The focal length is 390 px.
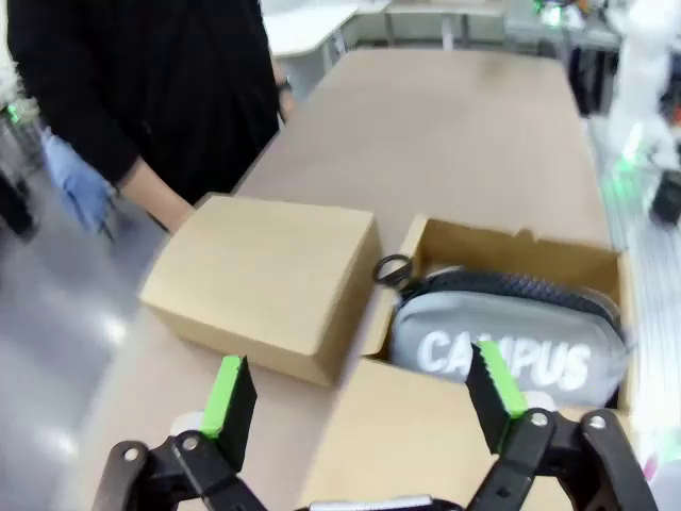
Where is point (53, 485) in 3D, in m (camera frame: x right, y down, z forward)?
(-1.395, 1.094, 1.262)

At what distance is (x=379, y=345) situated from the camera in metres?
0.326

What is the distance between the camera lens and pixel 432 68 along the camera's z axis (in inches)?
32.51

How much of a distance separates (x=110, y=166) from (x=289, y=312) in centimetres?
40.2

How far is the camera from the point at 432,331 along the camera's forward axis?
326mm

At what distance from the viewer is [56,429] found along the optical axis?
4.773ft

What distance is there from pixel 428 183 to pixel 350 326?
0.907 ft

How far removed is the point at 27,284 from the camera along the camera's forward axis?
222.6cm

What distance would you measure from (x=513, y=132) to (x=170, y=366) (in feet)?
2.183

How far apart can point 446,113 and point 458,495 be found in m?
0.657

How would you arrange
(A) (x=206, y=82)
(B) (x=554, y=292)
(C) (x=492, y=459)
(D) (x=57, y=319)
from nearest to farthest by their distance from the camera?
(C) (x=492, y=459), (B) (x=554, y=292), (A) (x=206, y=82), (D) (x=57, y=319)

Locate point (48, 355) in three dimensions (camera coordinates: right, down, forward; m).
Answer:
(-1.714, 0.551, 1.762)

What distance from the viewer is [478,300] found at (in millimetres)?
304

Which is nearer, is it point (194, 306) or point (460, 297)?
point (460, 297)

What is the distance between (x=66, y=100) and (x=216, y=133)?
0.937ft

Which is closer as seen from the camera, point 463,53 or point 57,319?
point 463,53

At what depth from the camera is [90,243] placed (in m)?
2.269

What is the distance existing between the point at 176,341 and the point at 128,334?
9.9 cm

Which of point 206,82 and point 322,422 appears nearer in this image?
point 322,422

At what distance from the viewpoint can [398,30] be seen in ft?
7.576

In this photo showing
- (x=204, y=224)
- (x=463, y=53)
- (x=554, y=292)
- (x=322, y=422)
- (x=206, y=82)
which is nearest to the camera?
(x=554, y=292)

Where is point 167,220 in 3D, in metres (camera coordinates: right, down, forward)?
(-0.291, -0.068, 0.606)

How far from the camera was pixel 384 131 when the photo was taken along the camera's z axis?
0.684 meters
